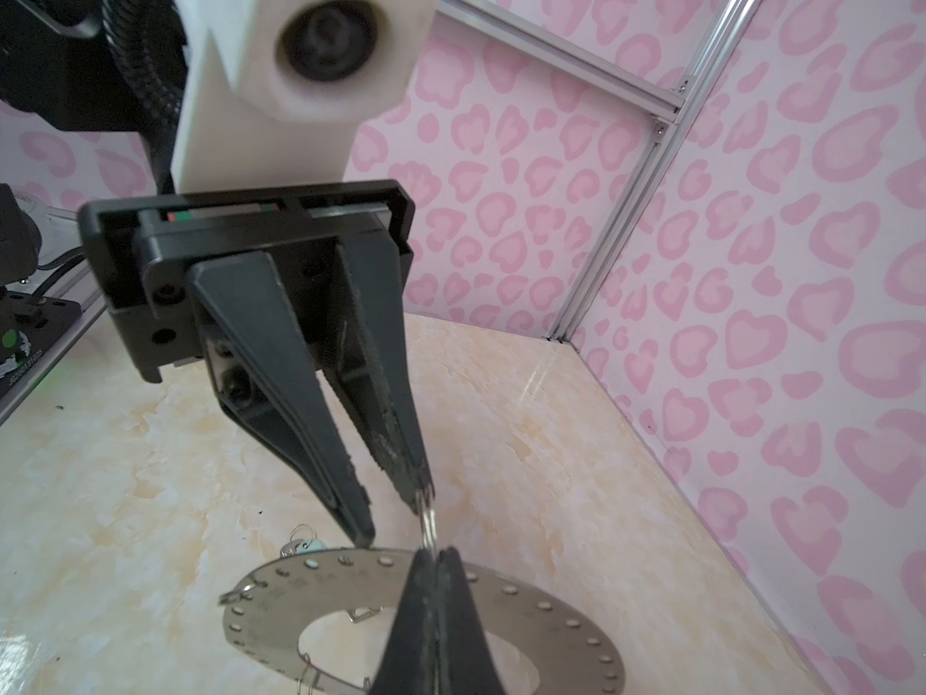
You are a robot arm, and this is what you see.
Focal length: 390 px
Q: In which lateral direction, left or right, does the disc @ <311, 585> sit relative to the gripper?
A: left
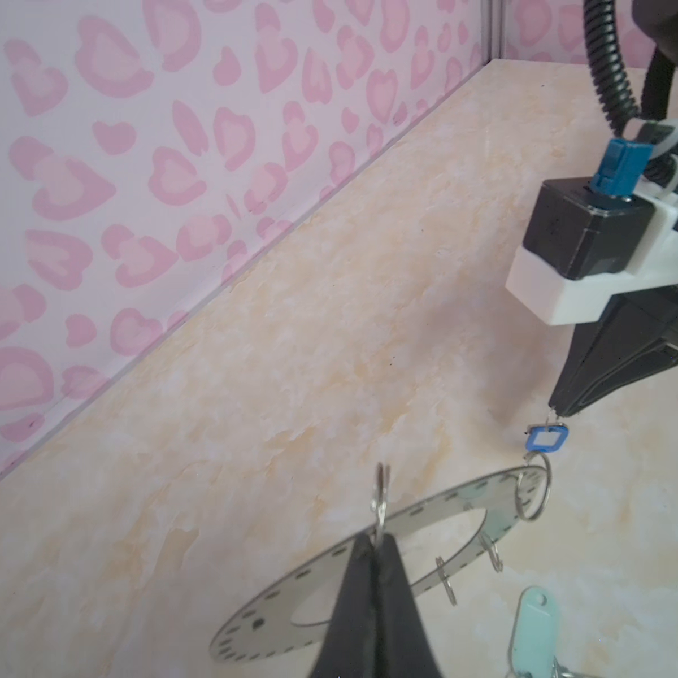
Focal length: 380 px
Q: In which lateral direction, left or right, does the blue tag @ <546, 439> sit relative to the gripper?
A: right
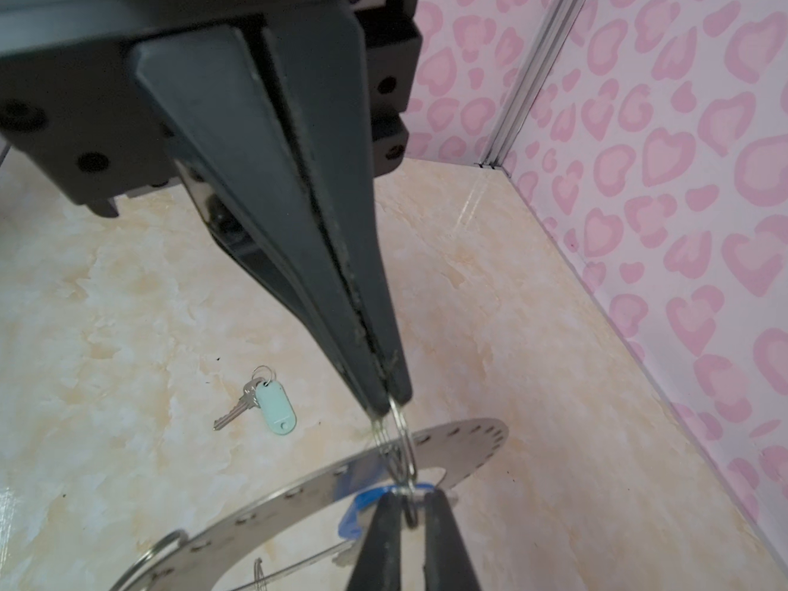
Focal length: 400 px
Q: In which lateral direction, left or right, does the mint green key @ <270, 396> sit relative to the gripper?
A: left
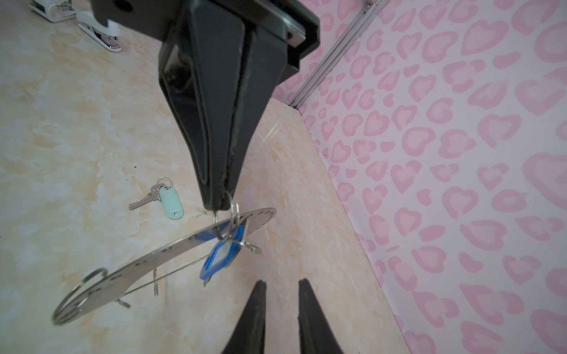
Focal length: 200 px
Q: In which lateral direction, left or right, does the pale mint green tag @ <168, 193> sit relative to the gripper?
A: left
